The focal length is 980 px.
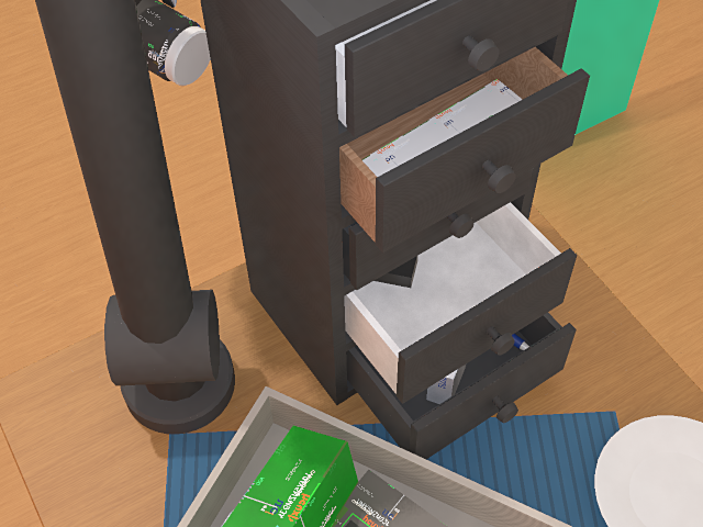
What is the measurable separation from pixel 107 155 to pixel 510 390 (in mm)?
549

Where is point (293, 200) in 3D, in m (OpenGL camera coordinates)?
(-0.057, 0.063, -0.971)

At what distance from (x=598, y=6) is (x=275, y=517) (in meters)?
1.589

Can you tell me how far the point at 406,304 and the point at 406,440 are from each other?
158 mm

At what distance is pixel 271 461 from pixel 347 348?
160mm

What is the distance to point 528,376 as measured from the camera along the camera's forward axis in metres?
1.166

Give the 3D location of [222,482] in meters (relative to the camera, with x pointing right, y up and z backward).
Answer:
(-0.147, -0.249, -1.112)

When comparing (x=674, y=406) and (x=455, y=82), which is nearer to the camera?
(x=455, y=82)

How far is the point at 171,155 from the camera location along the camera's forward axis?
2.537 metres

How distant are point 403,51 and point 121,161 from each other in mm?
298

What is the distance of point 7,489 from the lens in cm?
201.1

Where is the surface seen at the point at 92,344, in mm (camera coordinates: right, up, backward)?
(-339, -106, -1280)

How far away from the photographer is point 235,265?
2331 millimetres

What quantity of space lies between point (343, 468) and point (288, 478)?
2.52 inches

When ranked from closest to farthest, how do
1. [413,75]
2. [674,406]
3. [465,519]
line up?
1. [413,75]
2. [465,519]
3. [674,406]

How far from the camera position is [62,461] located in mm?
1184

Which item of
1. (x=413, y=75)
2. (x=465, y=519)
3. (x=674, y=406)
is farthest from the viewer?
(x=674, y=406)

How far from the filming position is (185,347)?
109.5cm

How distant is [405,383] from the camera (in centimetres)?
103.8

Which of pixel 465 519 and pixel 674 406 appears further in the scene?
pixel 674 406

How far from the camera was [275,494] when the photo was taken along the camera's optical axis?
3.339ft

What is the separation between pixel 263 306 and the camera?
1307 millimetres

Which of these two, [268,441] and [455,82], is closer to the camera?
[455,82]
